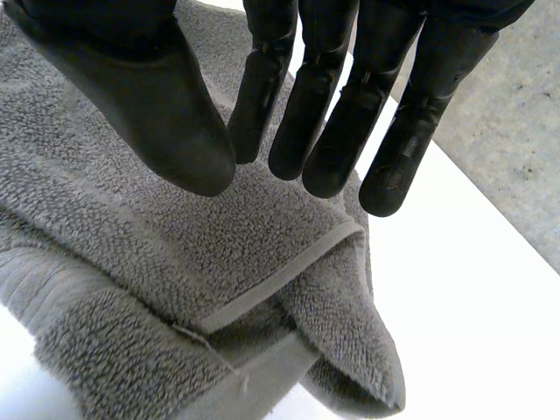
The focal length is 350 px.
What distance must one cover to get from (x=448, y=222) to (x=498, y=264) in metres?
0.085

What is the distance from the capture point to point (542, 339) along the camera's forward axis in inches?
14.71

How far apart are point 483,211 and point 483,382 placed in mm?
339

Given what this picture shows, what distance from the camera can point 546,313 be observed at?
422mm

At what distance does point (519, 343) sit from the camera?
1.120 feet

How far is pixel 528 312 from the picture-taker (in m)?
0.396

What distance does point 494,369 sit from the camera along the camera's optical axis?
0.293 meters

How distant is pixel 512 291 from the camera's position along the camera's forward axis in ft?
1.345

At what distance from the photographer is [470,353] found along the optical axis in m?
0.289

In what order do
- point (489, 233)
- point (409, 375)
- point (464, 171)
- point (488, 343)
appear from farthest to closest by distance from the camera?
point (464, 171) > point (489, 233) > point (488, 343) > point (409, 375)

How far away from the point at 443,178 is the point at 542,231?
0.646 ft

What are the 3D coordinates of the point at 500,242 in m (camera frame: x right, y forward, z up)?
(0.323, 0.494, -0.052)

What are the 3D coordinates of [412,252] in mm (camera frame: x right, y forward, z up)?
(135, 343, -45)

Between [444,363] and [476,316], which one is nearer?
[444,363]

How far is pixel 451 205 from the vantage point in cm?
48.4

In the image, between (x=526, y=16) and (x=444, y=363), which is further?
(x=526, y=16)

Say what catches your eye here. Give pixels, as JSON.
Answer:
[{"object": "flat hem band", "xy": [271, 285]}]

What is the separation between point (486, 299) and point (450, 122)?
38.2cm
